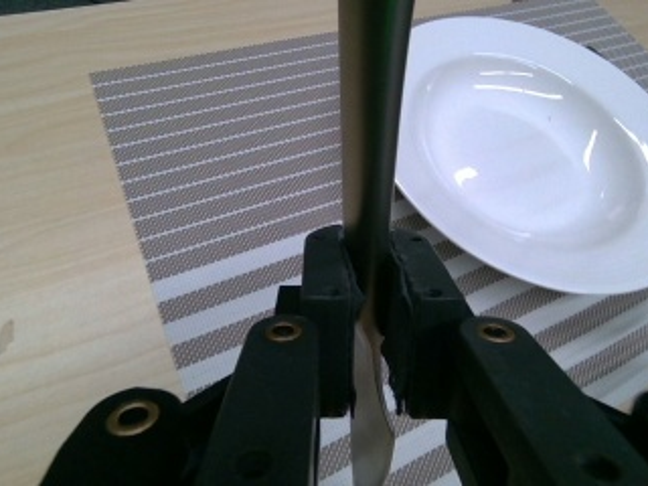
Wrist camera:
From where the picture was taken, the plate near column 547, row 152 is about 29.5 cm away.
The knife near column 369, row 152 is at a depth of 7.5 cm.
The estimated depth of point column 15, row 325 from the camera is 19.8 cm.
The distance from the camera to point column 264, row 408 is 5.6 cm.
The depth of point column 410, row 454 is 19.8 cm.
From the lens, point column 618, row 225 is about 25.6 cm away.
